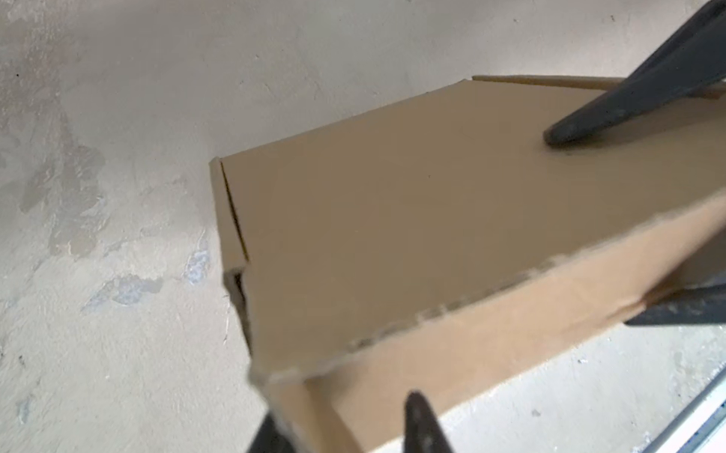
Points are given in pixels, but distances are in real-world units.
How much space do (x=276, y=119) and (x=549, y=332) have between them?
0.716ft

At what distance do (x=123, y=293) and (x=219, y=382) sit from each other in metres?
0.07

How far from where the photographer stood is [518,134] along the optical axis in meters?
0.16

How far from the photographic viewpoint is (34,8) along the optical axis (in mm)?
274

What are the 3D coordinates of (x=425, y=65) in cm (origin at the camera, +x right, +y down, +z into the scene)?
(4.1, -10.1, 32.3)

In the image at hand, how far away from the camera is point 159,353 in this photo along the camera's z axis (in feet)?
0.96

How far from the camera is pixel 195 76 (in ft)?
0.96

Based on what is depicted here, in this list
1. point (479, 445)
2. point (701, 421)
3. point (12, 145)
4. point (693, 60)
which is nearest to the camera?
point (693, 60)

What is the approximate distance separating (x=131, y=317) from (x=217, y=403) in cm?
6.5

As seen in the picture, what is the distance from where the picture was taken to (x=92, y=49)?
0.923 feet

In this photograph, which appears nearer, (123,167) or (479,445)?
(123,167)

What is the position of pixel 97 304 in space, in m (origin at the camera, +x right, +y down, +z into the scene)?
(-0.147, 0.038, 0.285)

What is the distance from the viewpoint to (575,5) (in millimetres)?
347

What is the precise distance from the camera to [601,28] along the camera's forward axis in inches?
13.82

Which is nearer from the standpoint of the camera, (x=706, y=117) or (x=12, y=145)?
(x=706, y=117)

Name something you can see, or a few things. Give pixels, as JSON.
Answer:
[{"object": "box", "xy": [437, 245]}]

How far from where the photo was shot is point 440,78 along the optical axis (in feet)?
1.07

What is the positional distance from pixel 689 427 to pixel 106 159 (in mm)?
400
